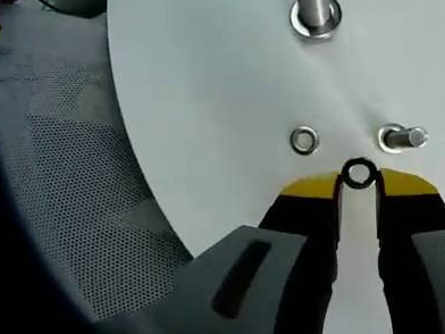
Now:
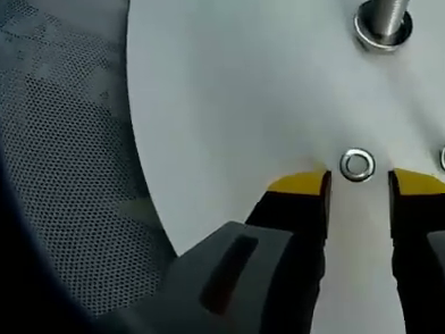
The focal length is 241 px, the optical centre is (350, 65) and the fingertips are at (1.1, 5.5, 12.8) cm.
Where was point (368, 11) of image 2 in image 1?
[298, 8]
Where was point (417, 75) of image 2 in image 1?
[351, 57]
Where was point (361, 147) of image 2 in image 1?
[307, 125]
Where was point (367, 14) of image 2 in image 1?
[298, 10]
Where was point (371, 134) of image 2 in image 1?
[316, 114]
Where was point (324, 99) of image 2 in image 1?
[273, 88]
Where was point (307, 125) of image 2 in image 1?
[263, 112]
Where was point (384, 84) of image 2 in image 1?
[322, 69]
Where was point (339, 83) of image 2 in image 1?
[284, 72]
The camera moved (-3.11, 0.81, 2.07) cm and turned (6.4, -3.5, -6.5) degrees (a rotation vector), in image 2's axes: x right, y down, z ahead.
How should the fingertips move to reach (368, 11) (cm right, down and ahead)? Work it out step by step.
Same point in image 1: (298, 8)
Lens distortion: small
Corrected for the turn = (298, 8) rotated by (-6.4, 3.5, 6.5) degrees = (319, 32)
Shift in x = 319 - 368 = -49 px
Pixels from centre = 319 - 350 = -31 px
Depth = (focal length * move right - pixels from centre * move ahead) / shift = (241 * (-3.11) - (-31) * 2.07) / (-49) = (-749.51 - (-64.17)) / (-49) = -685.34 / (-49) = 14.0 cm
Right of the camera = (x - centre x) * depth / focal length = (368 - 350) * 14.0 / 241 = 1.0 cm
Down from the camera = (y - centre y) * depth / focal length = (11 - 65) * 14.0 / 241 = -3.1 cm
From the fingertips = (right, down, depth) - fingertips = (1.0, -3.1, 14.0) - (1.1, 5.5, 12.8) = (-0.1, -8.6, 1.2) cm
Between the fingers? no
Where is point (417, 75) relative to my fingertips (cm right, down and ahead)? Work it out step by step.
Same point in image 1: (351, 57)
Lens distortion: small
Corrected for the turn = (351, 57) rotated by (-6.4, 3.5, 6.5) degrees = (365, 85)
Shift in x = 365 - 417 = -52 px
Pixels from centre = 365 - 350 = 15 px
Depth = (focal length * move right - pixels from centre * move ahead) / shift = (241 * (-3.11) - 15 * 2.07) / (-52) = (-749.51 - 31.05) / (-52) = -780.56 / (-52) = 15.0 cm
Right of the camera = (x - centre x) * depth / focal length = (417 - 350) * 15.0 / 241 = 4.2 cm
Down from the camera = (y - centre y) * depth / focal length = (75 - 65) * 15.0 / 241 = 0.6 cm
From the fingertips = (right, down, depth) - fingertips = (4.2, 0.6, 15.0) - (1.1, 5.5, 12.8) = (3.1, -4.9, 2.2) cm
Between the fingers? no
